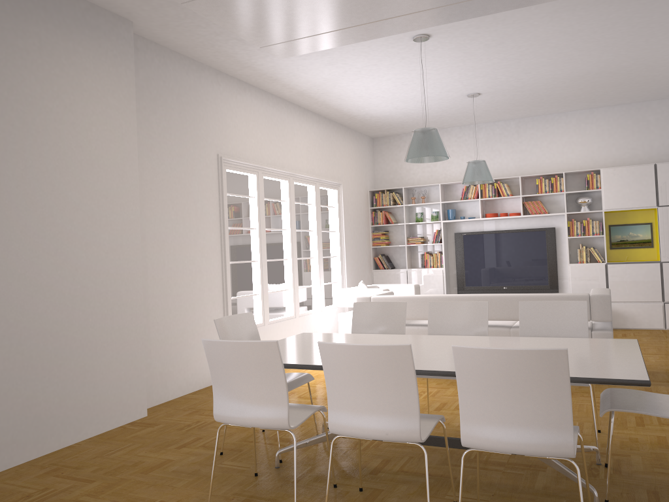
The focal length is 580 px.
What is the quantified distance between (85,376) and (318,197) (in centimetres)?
488

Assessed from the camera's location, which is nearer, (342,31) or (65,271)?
(65,271)

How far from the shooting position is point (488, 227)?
998cm

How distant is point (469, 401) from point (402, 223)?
816cm

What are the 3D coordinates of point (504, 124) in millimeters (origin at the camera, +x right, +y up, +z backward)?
(2917, 1967, -9967)

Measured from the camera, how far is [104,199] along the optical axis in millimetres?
4774

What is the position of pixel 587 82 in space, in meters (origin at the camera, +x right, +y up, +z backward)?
(3.41, 2.11, -7.82)

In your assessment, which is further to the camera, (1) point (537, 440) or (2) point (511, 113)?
(2) point (511, 113)

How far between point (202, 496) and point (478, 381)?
70.9 inches

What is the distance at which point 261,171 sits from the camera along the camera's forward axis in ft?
24.0

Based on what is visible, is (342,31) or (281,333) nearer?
(342,31)

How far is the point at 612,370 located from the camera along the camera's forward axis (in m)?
2.82

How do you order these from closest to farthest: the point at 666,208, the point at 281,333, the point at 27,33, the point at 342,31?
the point at 27,33 < the point at 342,31 < the point at 281,333 < the point at 666,208

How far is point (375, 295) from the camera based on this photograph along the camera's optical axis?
6.68 meters

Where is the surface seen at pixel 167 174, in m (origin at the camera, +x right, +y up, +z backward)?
(-1.66, 0.64, -5.75)

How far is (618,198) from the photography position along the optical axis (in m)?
8.86

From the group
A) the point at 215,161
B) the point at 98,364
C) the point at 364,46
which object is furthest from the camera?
the point at 215,161

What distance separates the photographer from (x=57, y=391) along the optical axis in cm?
428

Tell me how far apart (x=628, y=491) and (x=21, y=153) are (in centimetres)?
440

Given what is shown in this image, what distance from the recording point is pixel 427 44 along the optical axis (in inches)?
239

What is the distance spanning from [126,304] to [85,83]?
6.05 ft

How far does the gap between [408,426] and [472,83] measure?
19.3 ft

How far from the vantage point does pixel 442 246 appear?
10037 mm
